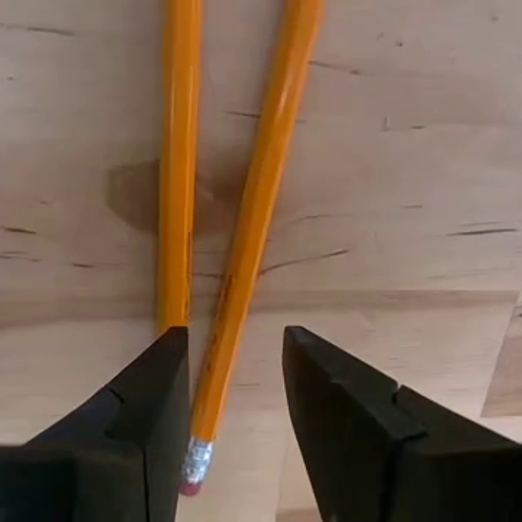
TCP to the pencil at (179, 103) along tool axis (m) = 0.006
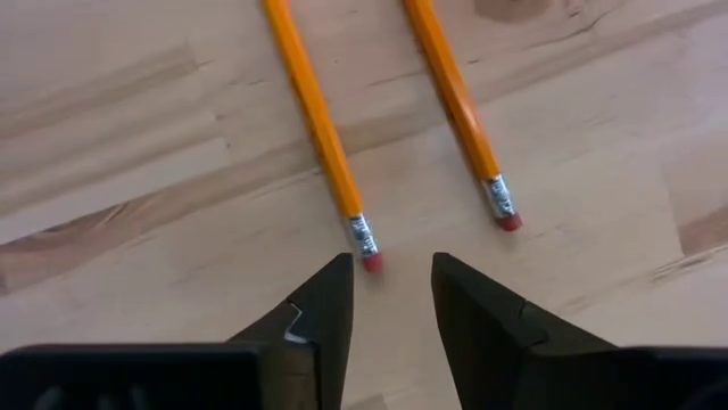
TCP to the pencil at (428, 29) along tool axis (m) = 0.034
